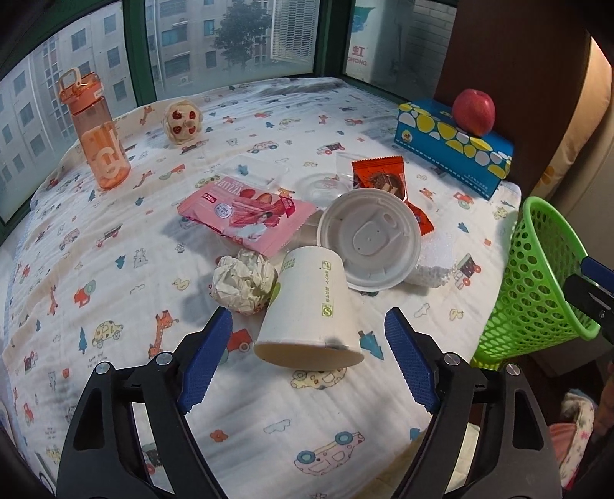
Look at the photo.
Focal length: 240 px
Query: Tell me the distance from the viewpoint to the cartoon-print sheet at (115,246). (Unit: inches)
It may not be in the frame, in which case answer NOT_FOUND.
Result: 9.1 inches
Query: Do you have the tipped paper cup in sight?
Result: Yep
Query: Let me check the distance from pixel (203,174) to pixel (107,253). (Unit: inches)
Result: 7.2 inches
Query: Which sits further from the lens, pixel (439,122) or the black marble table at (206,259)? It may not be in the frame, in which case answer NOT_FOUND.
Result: NOT_FOUND
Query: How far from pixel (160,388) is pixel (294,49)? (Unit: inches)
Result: 35.1 inches
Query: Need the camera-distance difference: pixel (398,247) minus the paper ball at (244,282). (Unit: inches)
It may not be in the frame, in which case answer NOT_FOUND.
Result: 1.6 inches
